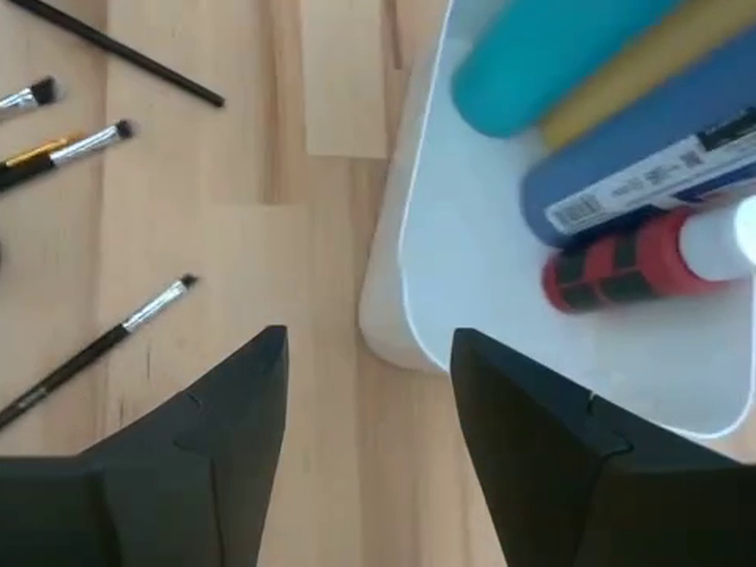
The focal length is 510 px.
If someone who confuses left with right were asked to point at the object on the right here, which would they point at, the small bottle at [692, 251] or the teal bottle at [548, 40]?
the teal bottle
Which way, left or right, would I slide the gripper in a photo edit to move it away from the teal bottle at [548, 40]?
left
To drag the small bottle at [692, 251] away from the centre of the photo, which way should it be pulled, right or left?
right
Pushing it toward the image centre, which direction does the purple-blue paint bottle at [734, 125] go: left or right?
left
